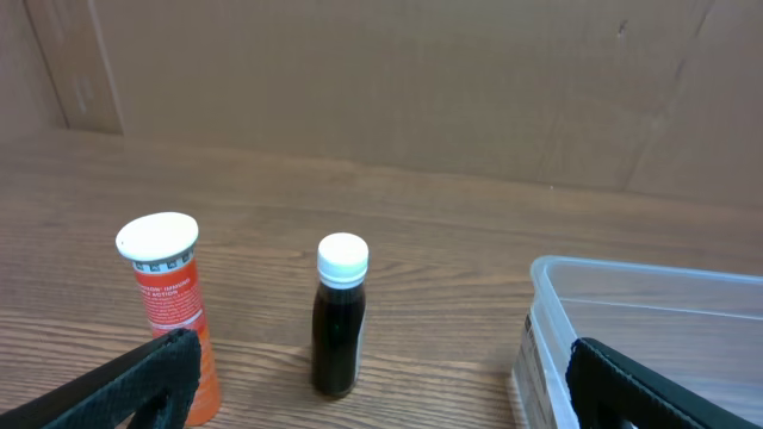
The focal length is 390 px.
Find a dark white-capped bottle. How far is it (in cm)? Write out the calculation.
Location: (342, 249)
Opposite edges: (314, 312), (364, 316)
Apparent span = √((364 - 314)² + (316 - 312)²) = 50 px
Physical span ≈ 3.0 cm
Distance = focal length × physical span / apparent span = 390 × 3.0 / 50 = 23.4 cm
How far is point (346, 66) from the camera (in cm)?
53.5
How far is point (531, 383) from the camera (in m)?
0.244
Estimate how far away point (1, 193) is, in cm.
43.3
